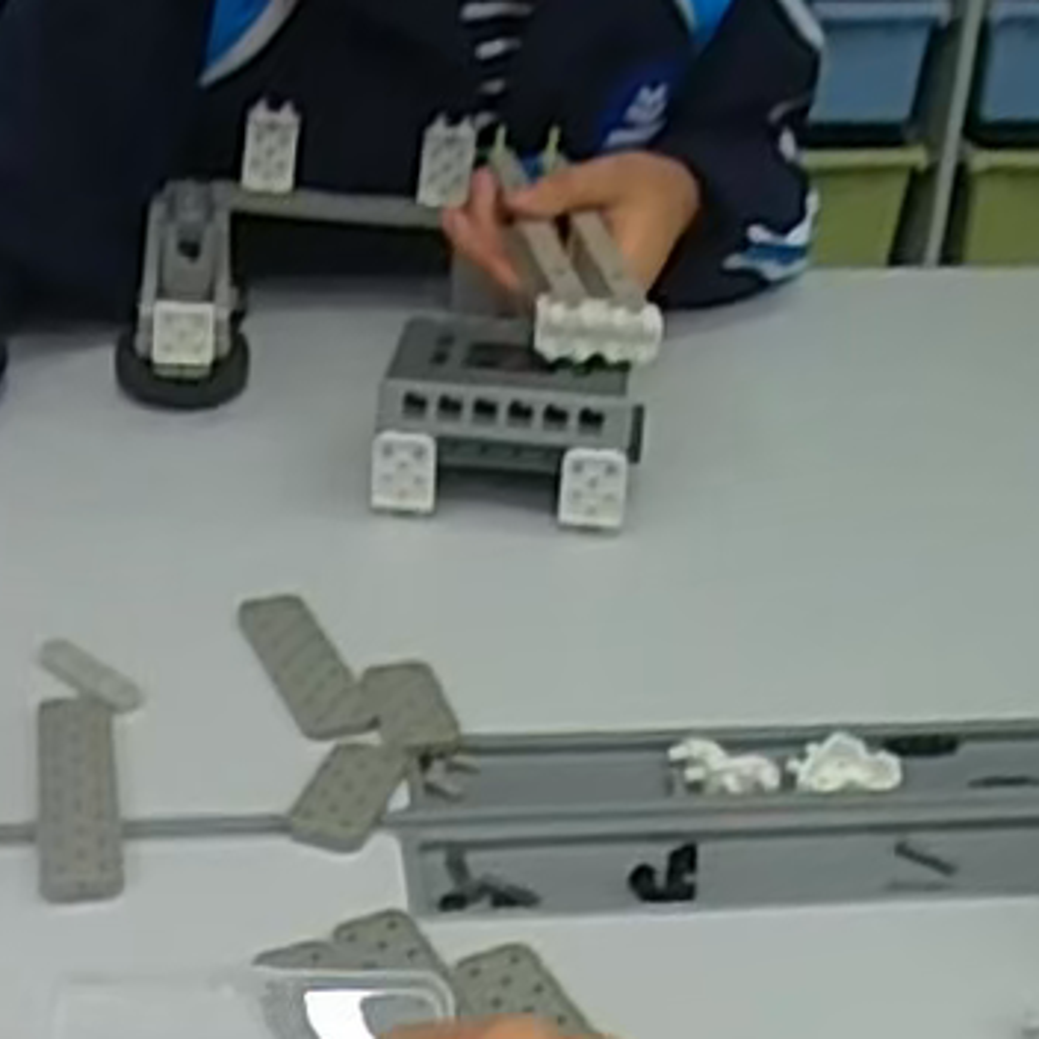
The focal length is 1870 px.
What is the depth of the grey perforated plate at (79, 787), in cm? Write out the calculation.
Endpoints: (73, 696), (82, 902)
Actual size ≈ 6.5 cm
Apparent size = √((82 − 73)² + (902 − 696)²) = 206 px
Depth = focal length × actual size ÷ apparent size = 1870 × 6.5 ÷ 206 = 59.0 cm
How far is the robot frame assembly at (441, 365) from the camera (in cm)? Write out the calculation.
Endpoints: (121, 338), (664, 338)
Actual size ≈ 24.4 cm
Apparent size = 664 − 121 = 543 px
Depth = focal length × actual size ÷ apparent size = 1870 × 24.4 ÷ 543 = 84.0 cm
